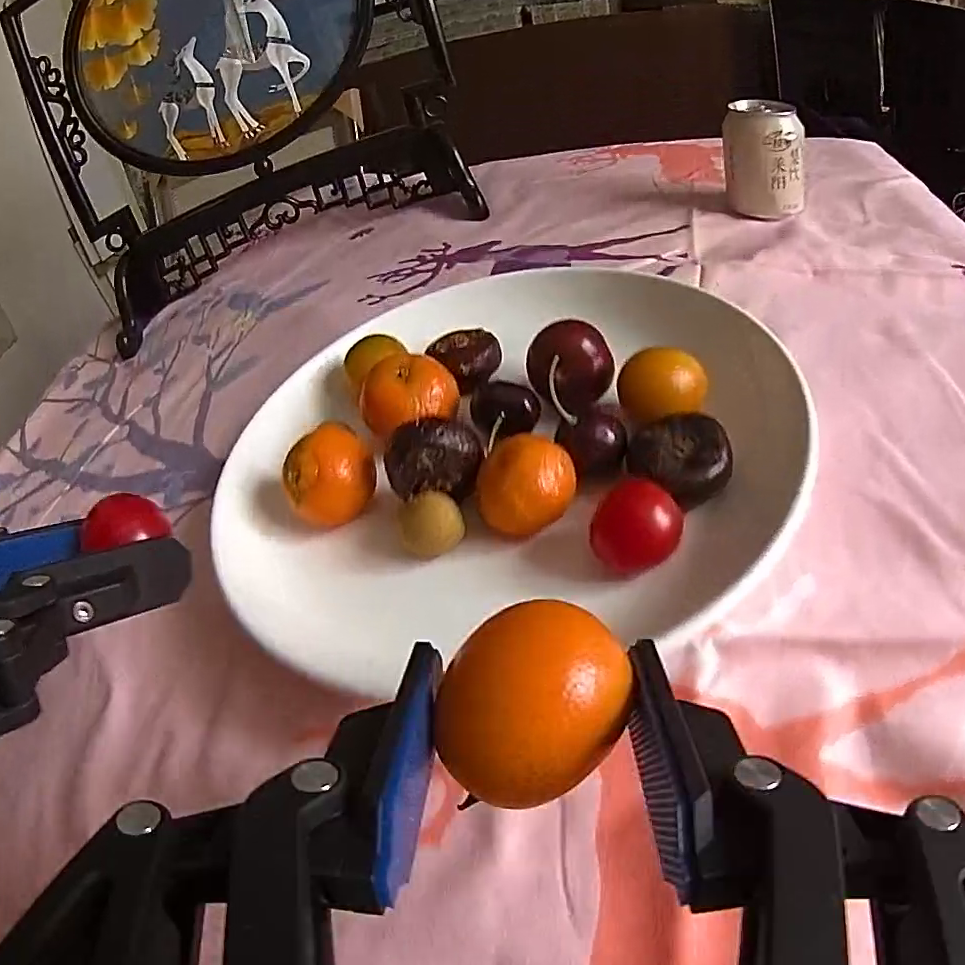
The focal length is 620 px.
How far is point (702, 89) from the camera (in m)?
0.92
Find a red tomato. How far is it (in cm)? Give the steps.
Pixel: (638, 521)
Edges: (602, 561), (668, 494)
Span in pixels = sqrt((668 - 602)**2 + (561 - 494)**2) = 94 px
True span ~ 3.1 cm
Depth = focal length * true span / span in pixels = 620 * 3.1 / 94 = 20.4 cm
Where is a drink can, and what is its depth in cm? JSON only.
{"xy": [766, 137], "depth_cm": 36.8}
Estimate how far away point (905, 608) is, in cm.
18.3
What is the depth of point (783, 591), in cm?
20.0
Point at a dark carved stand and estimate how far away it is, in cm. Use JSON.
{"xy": [405, 164], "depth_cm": 52.9}
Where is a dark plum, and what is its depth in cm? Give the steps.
Pixel: (683, 453)
Edges: (643, 427), (728, 481)
Span in pixels = sqrt((728 - 643)**2 + (481 - 427)**2) = 101 px
True span ~ 3.8 cm
Depth = focal length * true span / span in pixels = 620 * 3.8 / 101 = 23.3 cm
